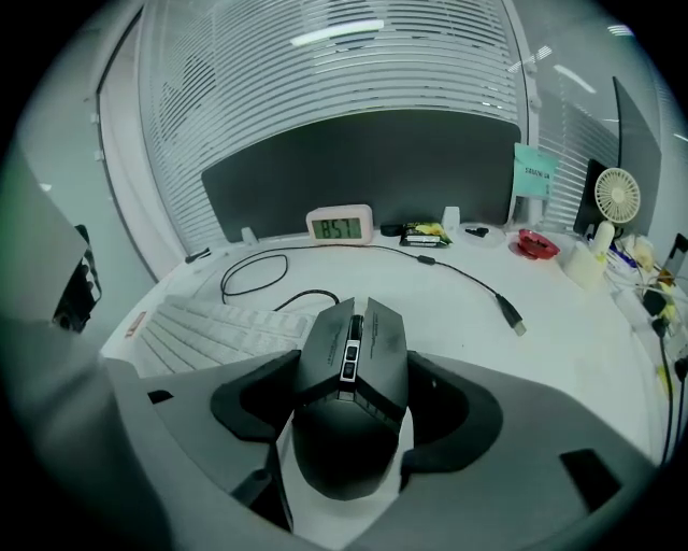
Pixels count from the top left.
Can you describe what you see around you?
I'm holding a dark computer mouse in my gripper above a white desk, with its cable trailing across the surface to a USB plug. A white keyboard is to the left, and behind it are a digital clock, a few small items and a wide dark panel like a monitor. There are window blinds at the back, and a small fan and some clutter on the right.
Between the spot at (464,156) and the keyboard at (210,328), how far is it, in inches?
19.2 inches
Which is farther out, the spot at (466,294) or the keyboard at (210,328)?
the spot at (466,294)
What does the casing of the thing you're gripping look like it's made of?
It looks like it's made of hard plastic.
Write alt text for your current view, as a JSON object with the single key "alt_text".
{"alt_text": "Fisheye view of a gripper holding a dark wired mouse over a white office desk, with a keyboard, a digital clock and a small fan nearby."}
